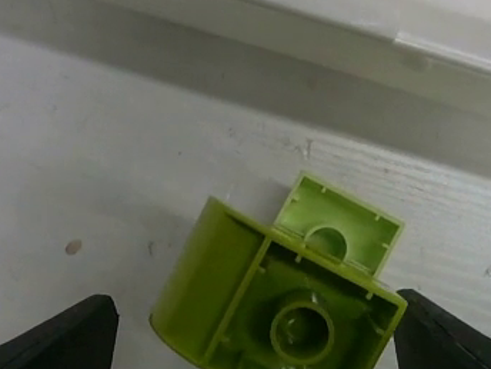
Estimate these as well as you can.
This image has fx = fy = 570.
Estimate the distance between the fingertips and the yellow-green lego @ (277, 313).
36 mm
